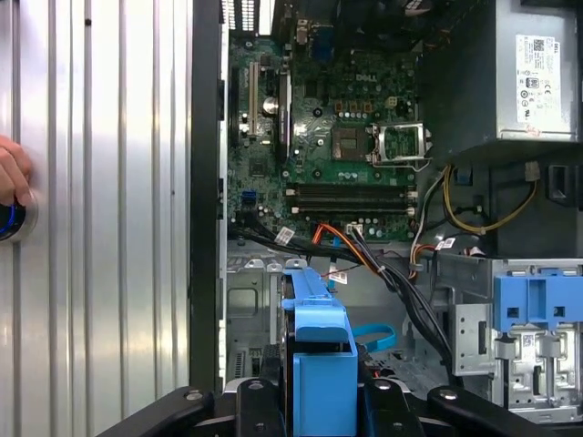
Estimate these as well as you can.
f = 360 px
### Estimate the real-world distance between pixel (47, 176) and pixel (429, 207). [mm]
468

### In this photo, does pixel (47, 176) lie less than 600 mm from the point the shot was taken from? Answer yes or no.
Yes

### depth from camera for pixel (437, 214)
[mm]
463

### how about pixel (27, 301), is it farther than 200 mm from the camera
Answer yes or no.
Yes

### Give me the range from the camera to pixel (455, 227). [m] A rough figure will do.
0.46

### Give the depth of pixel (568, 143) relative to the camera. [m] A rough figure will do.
0.32

